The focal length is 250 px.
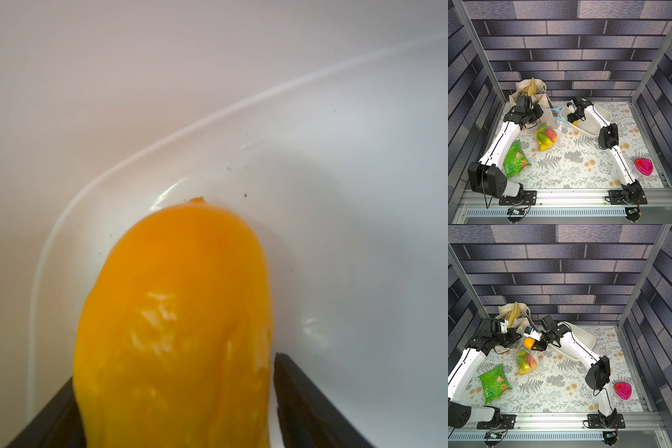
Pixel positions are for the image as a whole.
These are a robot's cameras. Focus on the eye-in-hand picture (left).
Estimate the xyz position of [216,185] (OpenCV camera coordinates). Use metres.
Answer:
(-0.004, -0.014, 0.101)

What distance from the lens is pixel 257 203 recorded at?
0.337ft

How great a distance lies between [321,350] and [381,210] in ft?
0.18

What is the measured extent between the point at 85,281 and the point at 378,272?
0.12 metres

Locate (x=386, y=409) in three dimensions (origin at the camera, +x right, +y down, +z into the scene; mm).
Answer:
(62, 68, 108)

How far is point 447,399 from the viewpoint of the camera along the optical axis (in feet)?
0.35

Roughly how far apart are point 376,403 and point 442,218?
0.07 m

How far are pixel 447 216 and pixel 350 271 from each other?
0.04 m

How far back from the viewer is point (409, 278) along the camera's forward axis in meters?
0.10

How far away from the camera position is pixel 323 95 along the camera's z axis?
0.10 metres

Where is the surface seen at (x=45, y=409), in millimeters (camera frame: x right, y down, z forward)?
(-49, 48, 62)

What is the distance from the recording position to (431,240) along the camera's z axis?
0.10m

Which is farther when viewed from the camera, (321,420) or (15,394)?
(15,394)

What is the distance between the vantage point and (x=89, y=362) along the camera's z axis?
0.07 metres

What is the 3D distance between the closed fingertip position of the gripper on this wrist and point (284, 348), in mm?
41

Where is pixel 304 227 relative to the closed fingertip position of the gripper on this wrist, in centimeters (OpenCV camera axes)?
(4.5, -5.0, 1.0)

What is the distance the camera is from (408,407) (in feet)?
0.35

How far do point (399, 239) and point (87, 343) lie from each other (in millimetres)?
112

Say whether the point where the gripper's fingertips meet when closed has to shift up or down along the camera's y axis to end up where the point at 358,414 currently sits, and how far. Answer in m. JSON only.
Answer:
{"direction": "down", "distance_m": 0.019}

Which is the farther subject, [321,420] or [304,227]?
[304,227]

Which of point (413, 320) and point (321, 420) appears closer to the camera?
point (321, 420)

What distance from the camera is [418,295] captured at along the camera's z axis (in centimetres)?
10.5

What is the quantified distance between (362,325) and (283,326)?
0.03 metres

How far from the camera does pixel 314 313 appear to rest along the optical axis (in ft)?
0.35

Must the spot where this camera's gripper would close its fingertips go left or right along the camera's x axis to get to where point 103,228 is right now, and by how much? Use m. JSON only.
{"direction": "left", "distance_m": 0.039}
